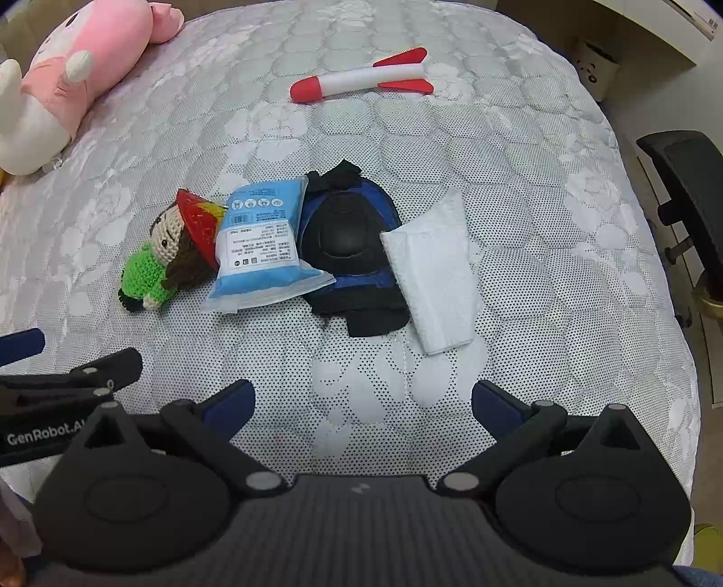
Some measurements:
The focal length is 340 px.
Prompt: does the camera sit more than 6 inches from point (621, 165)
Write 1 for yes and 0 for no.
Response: 1

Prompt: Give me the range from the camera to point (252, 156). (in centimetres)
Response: About 31.8 centimetres

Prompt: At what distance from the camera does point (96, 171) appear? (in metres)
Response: About 0.323 metres

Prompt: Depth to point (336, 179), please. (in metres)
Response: About 0.287 metres

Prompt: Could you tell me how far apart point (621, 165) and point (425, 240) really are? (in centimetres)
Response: About 35.5 centimetres

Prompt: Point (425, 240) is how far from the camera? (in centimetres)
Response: About 26.2 centimetres

